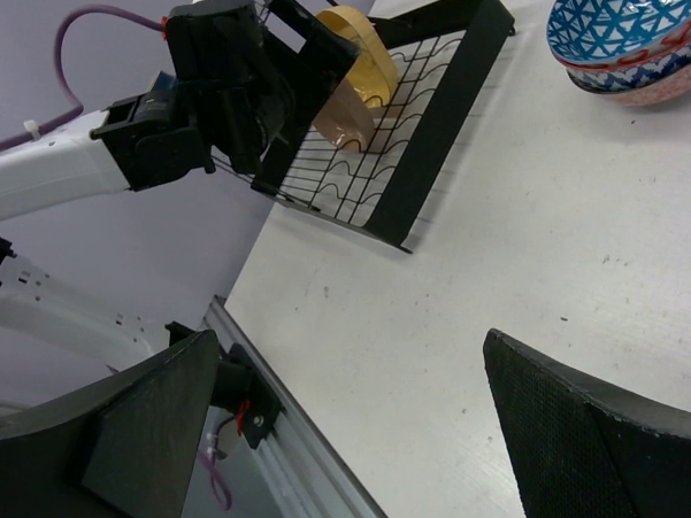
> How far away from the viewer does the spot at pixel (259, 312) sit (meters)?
0.727 m.
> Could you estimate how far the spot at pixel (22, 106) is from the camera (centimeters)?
68.2 cm.
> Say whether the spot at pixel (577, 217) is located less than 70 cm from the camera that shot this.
Yes.
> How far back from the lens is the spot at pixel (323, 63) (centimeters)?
39.1 cm.
